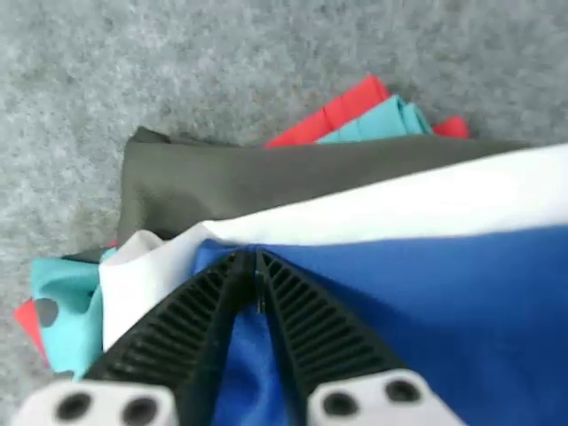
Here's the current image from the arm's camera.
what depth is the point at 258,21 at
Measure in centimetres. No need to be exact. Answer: About 13 cm.
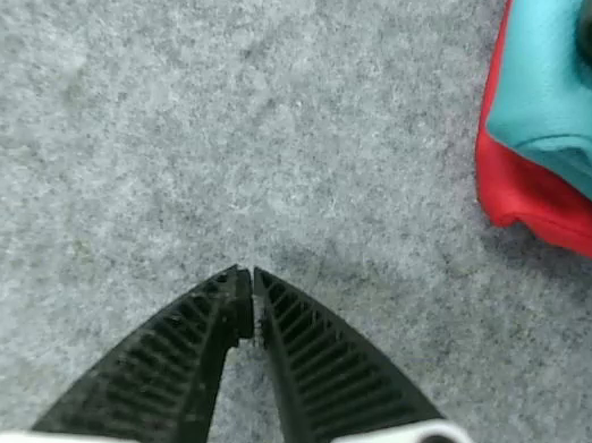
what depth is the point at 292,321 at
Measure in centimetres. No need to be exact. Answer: About 11 cm.
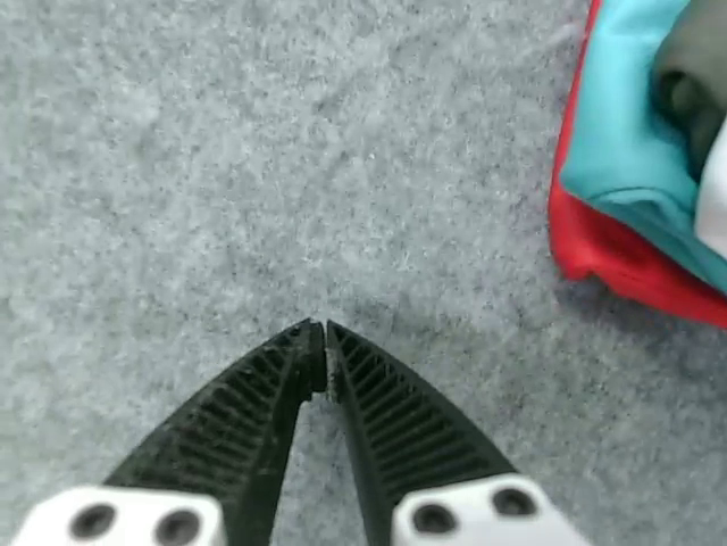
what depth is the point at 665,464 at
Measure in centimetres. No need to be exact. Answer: About 14 cm.
